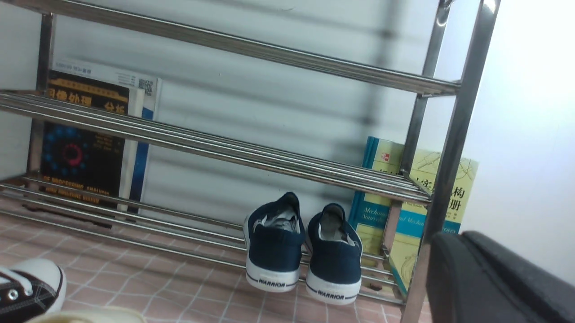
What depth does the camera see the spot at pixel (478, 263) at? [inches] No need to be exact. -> Looks like 4 inches.
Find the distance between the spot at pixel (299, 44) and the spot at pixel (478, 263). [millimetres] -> About 688 millimetres, straight-line.
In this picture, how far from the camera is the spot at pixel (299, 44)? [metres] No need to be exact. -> Looks like 0.74 metres.
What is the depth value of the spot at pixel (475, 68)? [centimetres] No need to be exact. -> Roughly 49 centimetres.
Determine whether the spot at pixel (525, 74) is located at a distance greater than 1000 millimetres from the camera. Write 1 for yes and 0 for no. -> 0
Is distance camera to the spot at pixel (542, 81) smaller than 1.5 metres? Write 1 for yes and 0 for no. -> 1
